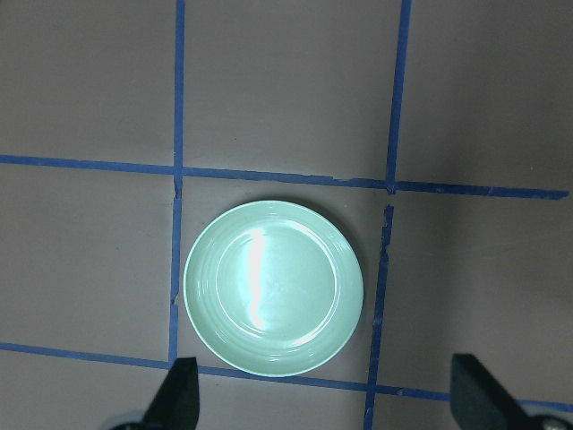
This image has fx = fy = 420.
| pixel 453,399 distance to camera (millimetres) | 147 |
| line length pixel 395,40 to pixel 453,399 (millimetres) | 393 |
| pixel 63,339 → pixel 549,358 length (millimetres) | 588 |
| distance from camera to pixel 295,193 (millimetres) | 476 |
| range to pixel 549,358 (millimetres) | 472 |
| pixel 63,339 distance to camera (millimetres) | 528 |
| pixel 141,339-pixel 395,40 closer to camera | pixel 395,40 |
